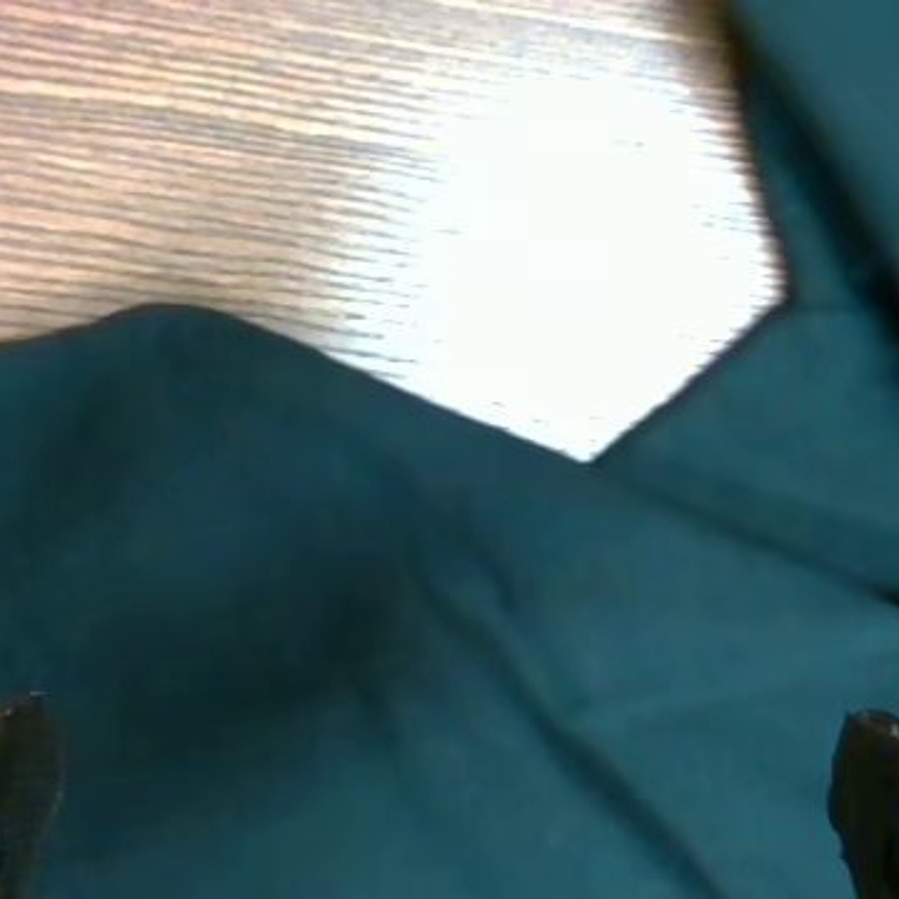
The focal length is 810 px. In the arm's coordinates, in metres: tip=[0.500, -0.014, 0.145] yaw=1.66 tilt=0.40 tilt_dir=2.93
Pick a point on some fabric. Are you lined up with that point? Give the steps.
Fabric: pixel (440, 663)
Spot straight below the gripper: (386, 524)
Gap right in the picture ≈ 0.017 m
Gap up in the picture ≈ -0.044 m
Picture right, in the arm's axes = (cos(yaw), sin(yaw)) = (cos(1.66), sin(1.66)) = (-0.089, 0.996)
Picture up, in the arm's axes = (-sin(yaw), cos(yaw)) = (-0.996, -0.089)
Move = gap right * picture right + gap up * picture up = 0.017 * (-0.089, 0.996) + (-0.044) * (-0.996, -0.089) = (0.042, 0.021) m
Target = tip + move = (0.500, -0.014) + (0.042, 0.021) = (0.542, 0.007) m
Length of the move = sqrt(0.042^2 + 0.021^2) = 0.047 m
Lined up (within 0.02 m)? 0.047 >= 0.02, so no
